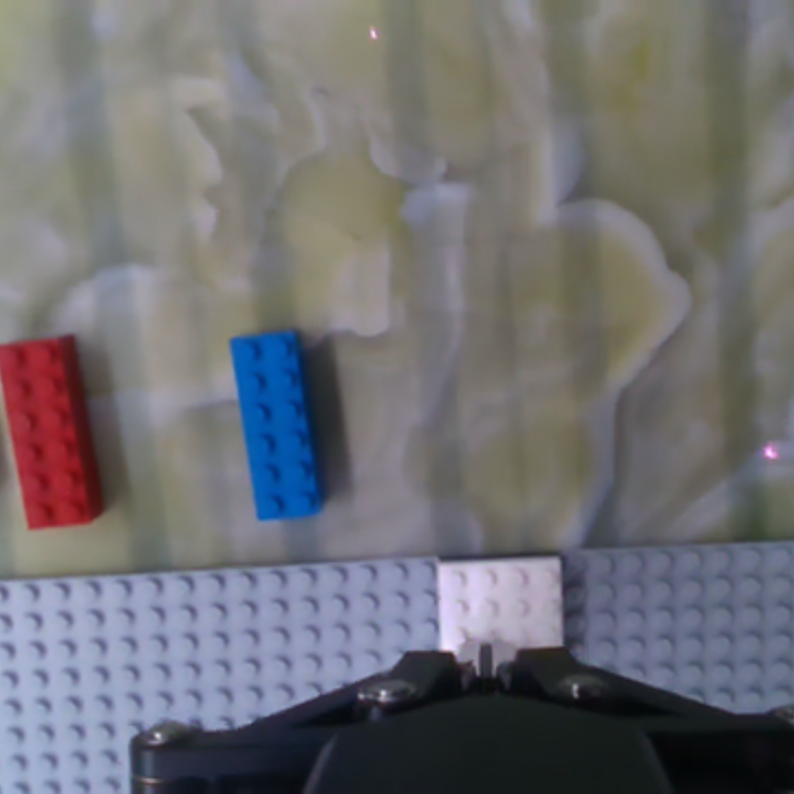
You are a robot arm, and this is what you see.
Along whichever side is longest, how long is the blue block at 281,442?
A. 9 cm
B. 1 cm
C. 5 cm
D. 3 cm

C.

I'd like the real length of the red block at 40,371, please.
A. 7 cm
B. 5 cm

B.

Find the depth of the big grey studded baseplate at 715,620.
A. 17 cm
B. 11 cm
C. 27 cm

C.

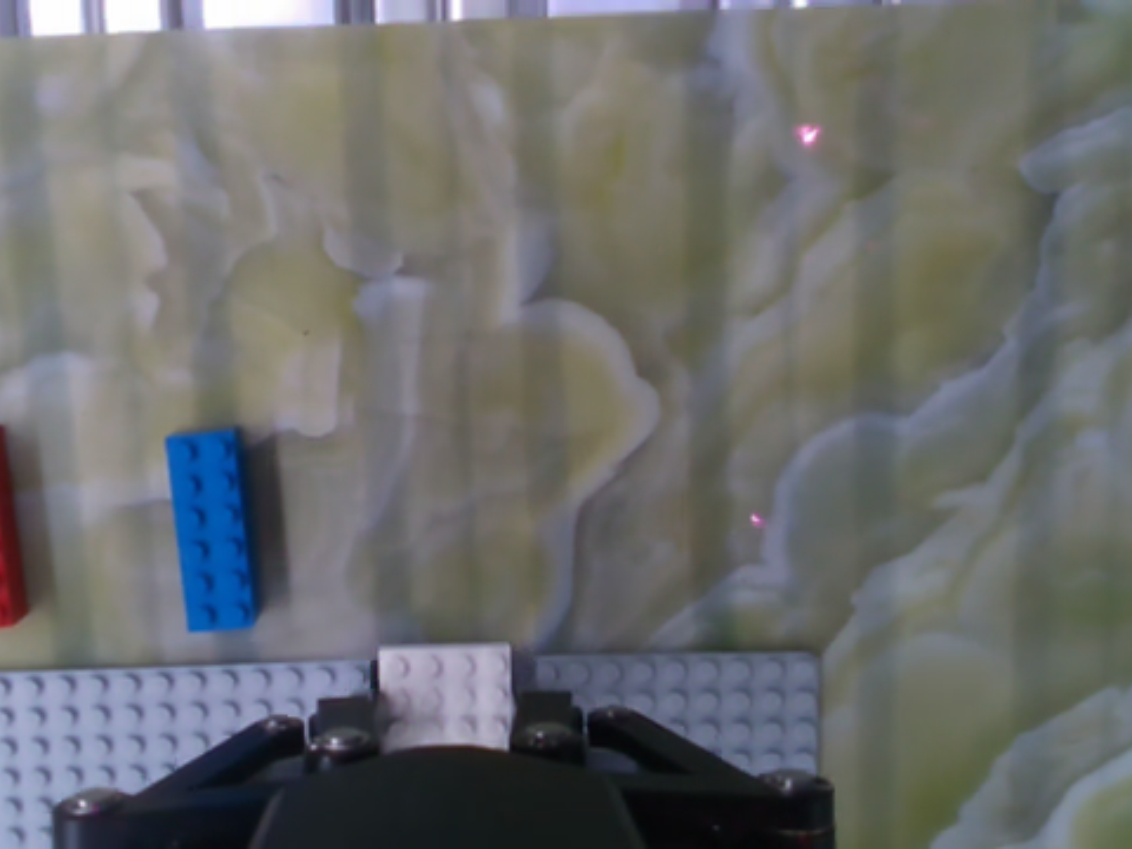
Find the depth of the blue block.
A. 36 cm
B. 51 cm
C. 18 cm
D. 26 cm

D.

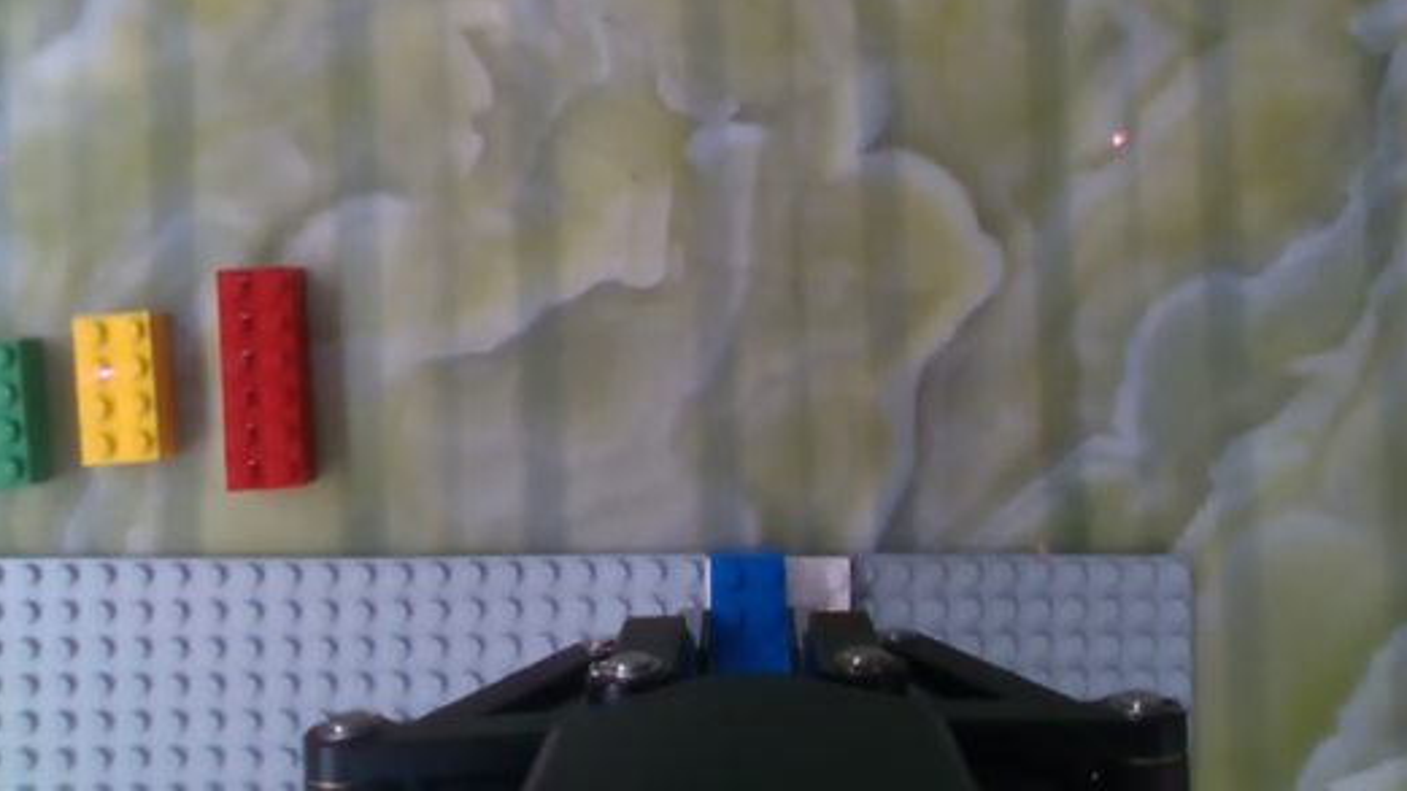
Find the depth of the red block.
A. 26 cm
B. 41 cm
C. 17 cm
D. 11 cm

A.

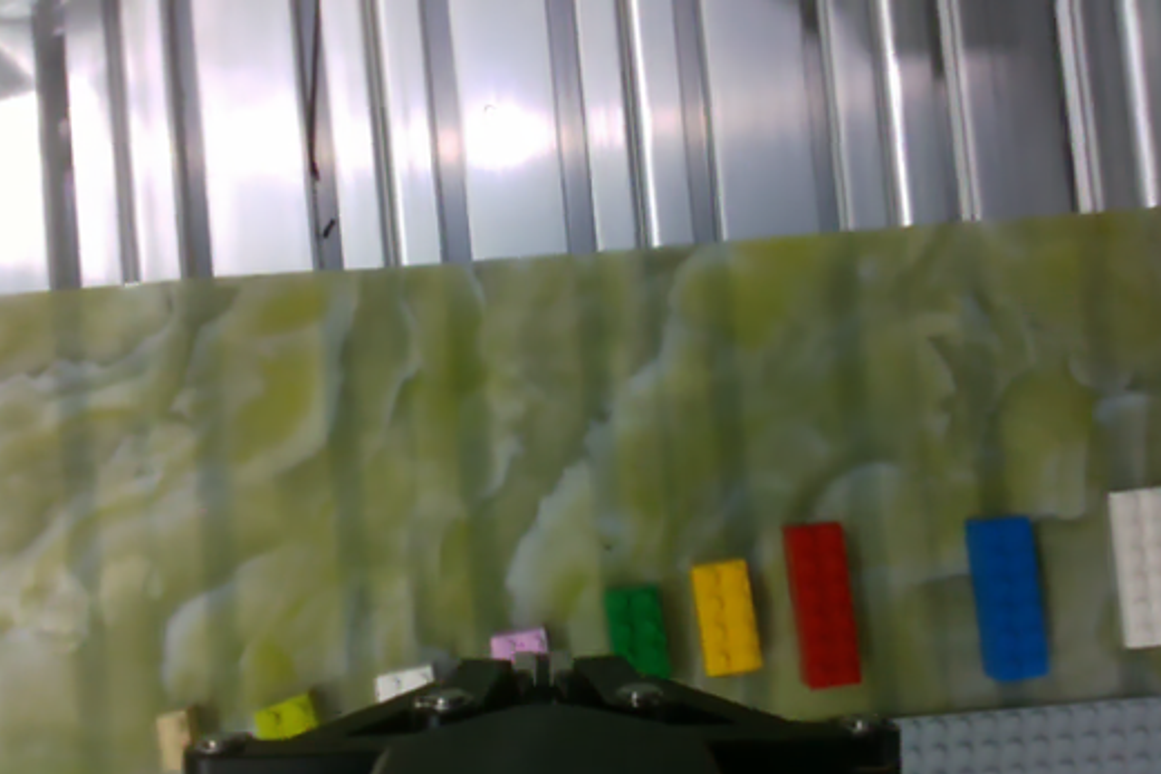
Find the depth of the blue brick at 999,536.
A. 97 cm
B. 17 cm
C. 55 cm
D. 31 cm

D.

